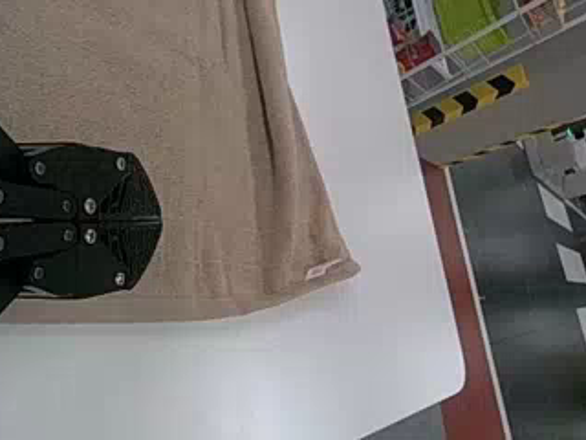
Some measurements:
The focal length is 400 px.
The camera sees the towel at pixel (202, 184) at a depth of 0.31 m.
The camera sees point (185, 26) at a depth of 0.35 m.
The camera sees point (231, 303) at a depth of 0.30 m.
The camera sees point (165, 116) at a depth of 0.31 m.
The camera sees point (508, 318) at a depth of 3.33 m.
The camera sees point (473, 191) at a depth of 3.60 m.
Comparing point (473, 292) with point (585, 319), the object at greater depth is point (585, 319).
Point (585, 319) lies at a distance from the towel at pixel (202, 184) of about 7.12 m.
